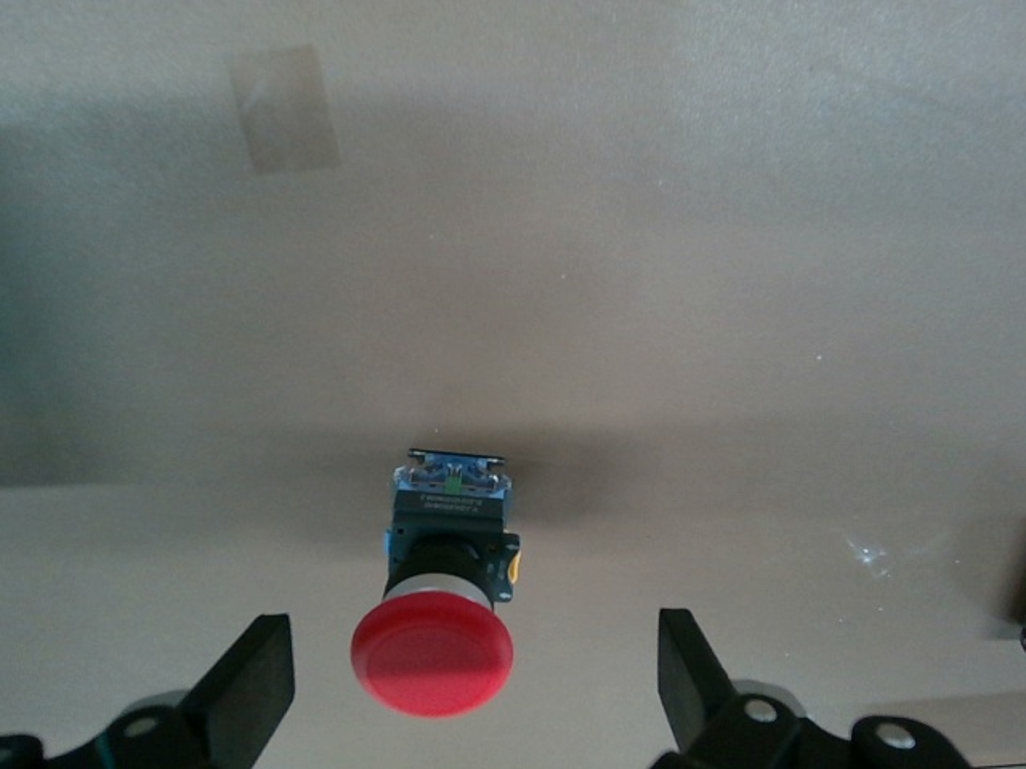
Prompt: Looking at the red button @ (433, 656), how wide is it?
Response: Maybe 4 cm.

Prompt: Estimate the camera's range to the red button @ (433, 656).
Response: 14 cm from the camera.

